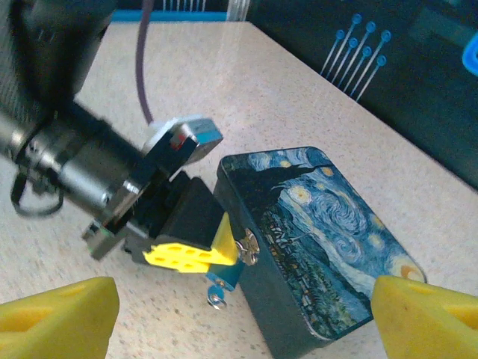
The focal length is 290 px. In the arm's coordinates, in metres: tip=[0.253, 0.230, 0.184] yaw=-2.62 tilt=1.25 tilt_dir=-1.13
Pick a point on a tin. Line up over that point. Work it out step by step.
Tin: pixel (314, 224)
Going straight down, the gripper lands: below the image
Gap right in the image ≈ 0.088 m
Gap up in the image ≈ 0.112 m
Image right, in the arm's axes = (cos(yaw), sin(yaw)) = (cos(-2.62), sin(-2.62)) = (-0.867, -0.498)
Image up, in the arm's axes = (-sin(yaw), cos(yaw)) = (0.498, -0.867)
Move = gap right × image right + gap up × image up = 0.088 × (-0.867, -0.498) + 0.112 × (0.498, -0.867) = (-0.021, -0.141) m
Target = tip + move = (0.253, 0.230) + (-0.021, -0.141) = (0.232, 0.089) m
Distance to move = √((-0.021)² + (-0.141)²) = 0.143 m
Lined up before the move (within 0.02 m)? 0.143 ≥ 0.02, so no
